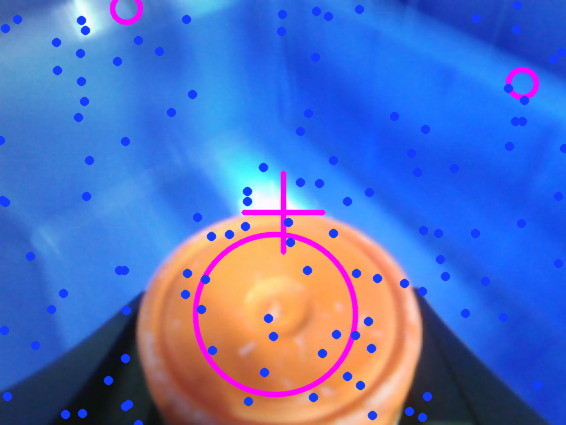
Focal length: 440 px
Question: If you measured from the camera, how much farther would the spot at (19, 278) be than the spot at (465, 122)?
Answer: 0.062 meters

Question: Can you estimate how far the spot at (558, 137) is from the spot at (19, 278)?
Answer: 0.371 meters

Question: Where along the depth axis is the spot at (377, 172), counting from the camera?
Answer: 0.388 meters

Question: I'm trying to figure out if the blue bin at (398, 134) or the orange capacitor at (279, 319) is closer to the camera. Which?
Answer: The orange capacitor

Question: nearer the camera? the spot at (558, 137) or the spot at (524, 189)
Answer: The spot at (558, 137)

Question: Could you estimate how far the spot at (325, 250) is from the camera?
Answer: 0.089 meters

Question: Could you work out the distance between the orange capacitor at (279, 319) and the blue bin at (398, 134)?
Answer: 0.288 meters

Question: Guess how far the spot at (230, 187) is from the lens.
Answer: 0.409 meters

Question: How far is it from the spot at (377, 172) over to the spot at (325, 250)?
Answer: 0.311 meters

